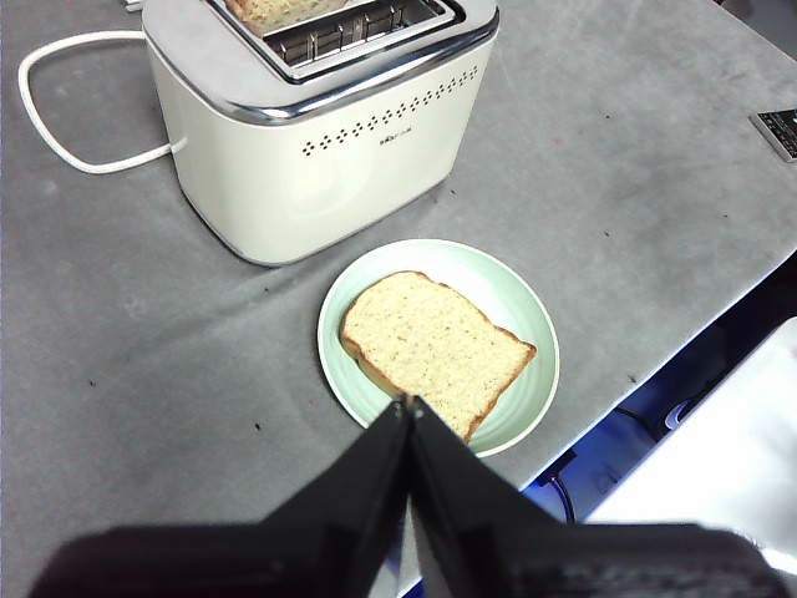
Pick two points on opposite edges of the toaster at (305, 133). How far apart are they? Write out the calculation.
Actual span ≈ 24.6 cm
Endpoints: (167, 133), (463, 133)
Span in pixels = 463 - 167 = 296 px
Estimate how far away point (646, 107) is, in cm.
70.2
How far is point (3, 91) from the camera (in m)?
0.550
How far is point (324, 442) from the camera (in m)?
0.427
